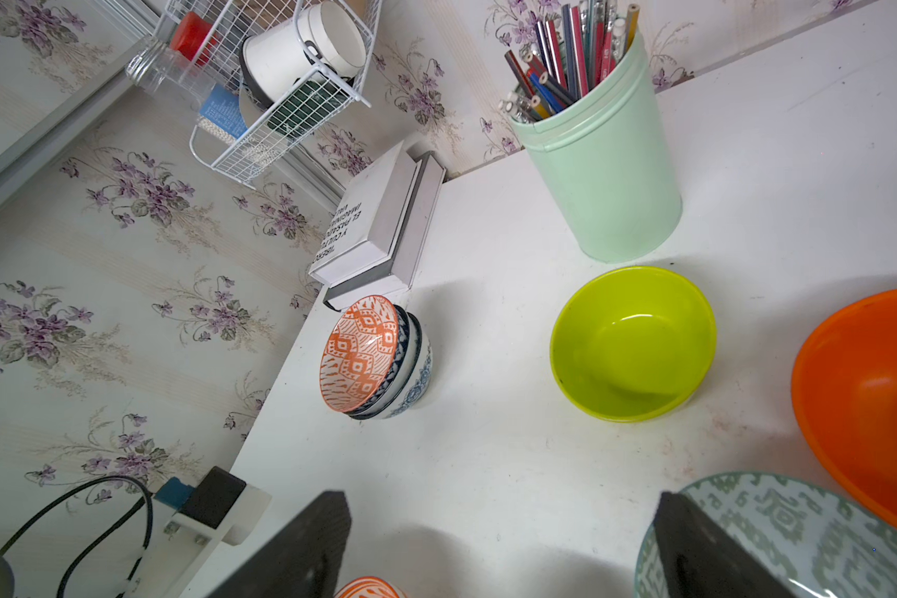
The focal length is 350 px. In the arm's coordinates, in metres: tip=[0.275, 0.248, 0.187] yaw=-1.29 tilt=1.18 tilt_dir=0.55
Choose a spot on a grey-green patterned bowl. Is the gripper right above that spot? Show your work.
Grey-green patterned bowl: at (837, 548)
Spot straight below the gripper: (653, 557)
Gap right in the image ≈ 0.085 m
Gap up in the image ≈ -0.001 m
Image right, in the arm's axes = (cos(yaw), sin(yaw)) = (cos(-1.29), sin(-1.29)) = (0.277, -0.961)
Image up, in the arm's axes = (-sin(yaw), cos(yaw)) = (0.961, 0.277)
Move = gap right × image right + gap up × image up = 0.085 × (0.277, -0.961) + (-0.001) × (0.961, 0.277) = (0.023, -0.082) m
Goal = tip + move = (0.275, 0.248) + (0.023, -0.082) = (0.298, 0.166) m
Length of the move = √(0.023² + (-0.082)²) = 0.085 m
Lined up (within 0.02 m)? 0.085 ≥ 0.02, so no
